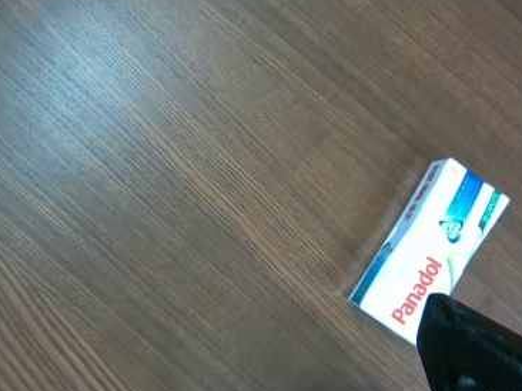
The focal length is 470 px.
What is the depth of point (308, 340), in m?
0.316
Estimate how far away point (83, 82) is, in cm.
33.0
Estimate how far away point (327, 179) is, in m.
0.334
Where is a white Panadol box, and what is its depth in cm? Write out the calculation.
Position in the image: (452, 210)
Edges: (381, 321), (474, 176)
Apparent size = sqrt((474 - 381)**2 + (321 - 176)**2) = 172 px
Real size ~ 11.8 cm
Depth = focal length * real size / apparent size = 470 * 11.8 / 172 = 32.2 cm
